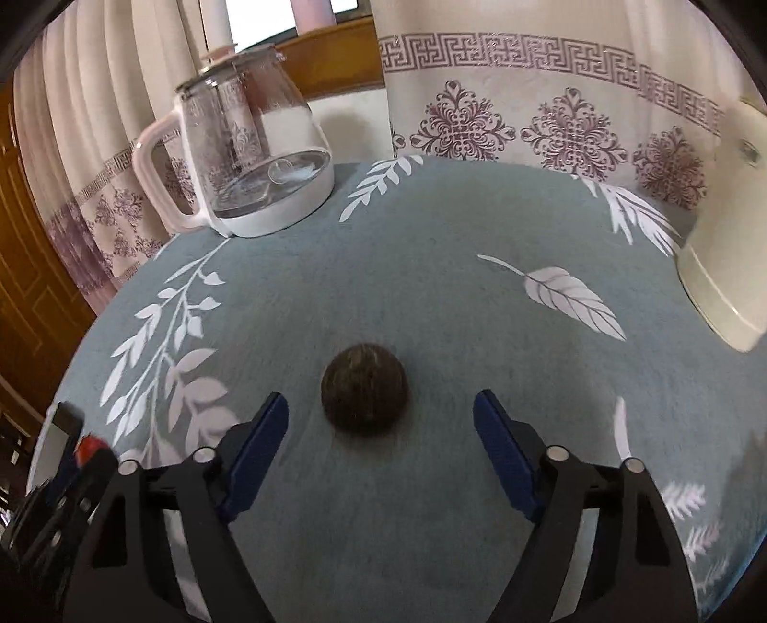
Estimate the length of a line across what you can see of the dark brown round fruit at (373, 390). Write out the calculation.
True size ≈ 4.1 cm
Edge pixels: (320, 390), (409, 390)
Size in the image = 409 - 320 = 89 px
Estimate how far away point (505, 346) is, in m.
0.148
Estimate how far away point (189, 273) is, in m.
0.252
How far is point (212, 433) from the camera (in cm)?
14.1
